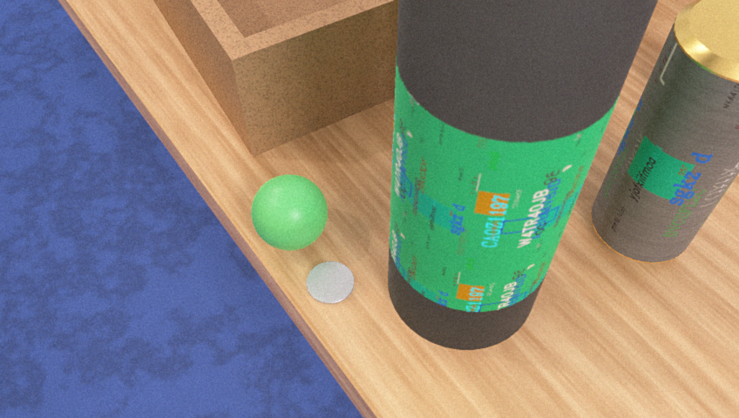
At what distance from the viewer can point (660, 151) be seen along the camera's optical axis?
0.964 feet

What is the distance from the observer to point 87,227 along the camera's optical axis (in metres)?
1.356

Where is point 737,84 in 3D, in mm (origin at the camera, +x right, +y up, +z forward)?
(138, 47, 251)

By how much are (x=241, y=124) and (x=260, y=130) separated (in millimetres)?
11

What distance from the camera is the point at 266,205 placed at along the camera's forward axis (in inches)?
13.13

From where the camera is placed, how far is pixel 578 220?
37.2 centimetres

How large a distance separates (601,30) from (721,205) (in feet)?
0.813

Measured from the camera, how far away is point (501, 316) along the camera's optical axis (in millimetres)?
302

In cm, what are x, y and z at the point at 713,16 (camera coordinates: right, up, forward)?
(13.6, 7.7, 26.6)

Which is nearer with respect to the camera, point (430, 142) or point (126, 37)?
point (430, 142)

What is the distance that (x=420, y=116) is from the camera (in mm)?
218

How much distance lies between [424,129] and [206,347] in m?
1.064

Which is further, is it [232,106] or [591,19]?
[232,106]

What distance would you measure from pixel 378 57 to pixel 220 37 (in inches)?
3.71

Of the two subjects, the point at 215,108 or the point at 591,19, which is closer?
the point at 591,19

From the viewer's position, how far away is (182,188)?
141.5 centimetres

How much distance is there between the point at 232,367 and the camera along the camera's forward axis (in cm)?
117.8

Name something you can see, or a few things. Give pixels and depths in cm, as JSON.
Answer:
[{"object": "coin", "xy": [330, 282], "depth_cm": 34.6}]
